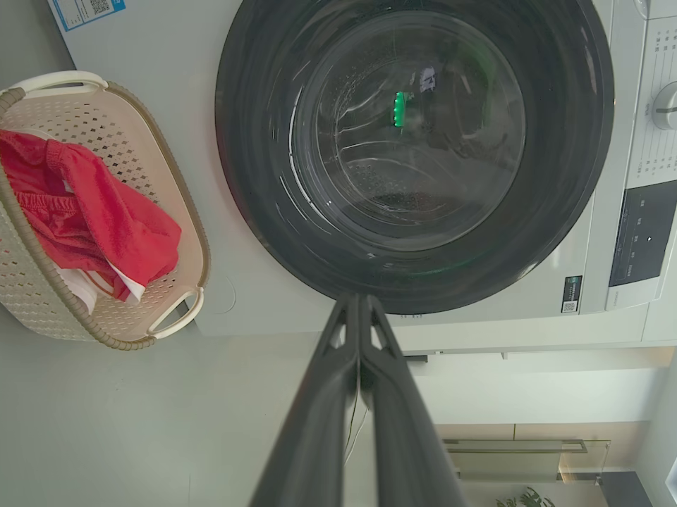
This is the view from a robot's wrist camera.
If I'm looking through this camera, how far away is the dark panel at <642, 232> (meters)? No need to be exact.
Approximately 0.44 meters.
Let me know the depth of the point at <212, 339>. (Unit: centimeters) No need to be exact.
Approximately 71 centimeters.
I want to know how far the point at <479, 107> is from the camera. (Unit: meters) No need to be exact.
Approximately 0.45 meters.
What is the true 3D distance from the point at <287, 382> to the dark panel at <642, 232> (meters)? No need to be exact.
Approximately 0.90 meters.
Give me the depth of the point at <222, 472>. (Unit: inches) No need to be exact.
Approximately 26 inches.
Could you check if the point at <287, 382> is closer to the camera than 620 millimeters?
No.
